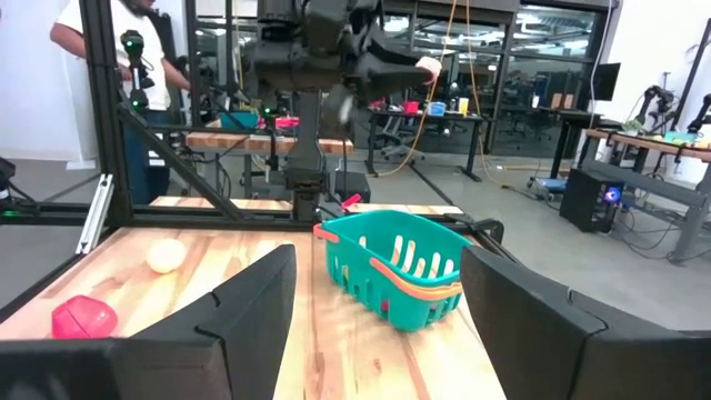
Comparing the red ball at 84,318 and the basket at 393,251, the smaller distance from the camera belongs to the red ball.
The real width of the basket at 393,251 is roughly 22.7 centimeters.
